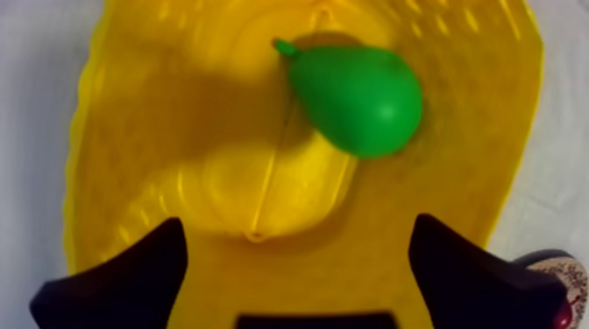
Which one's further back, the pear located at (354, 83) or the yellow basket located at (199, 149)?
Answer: The yellow basket
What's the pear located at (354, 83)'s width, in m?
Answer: 0.070 m
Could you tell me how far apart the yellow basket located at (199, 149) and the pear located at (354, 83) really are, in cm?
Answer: 11.1 cm
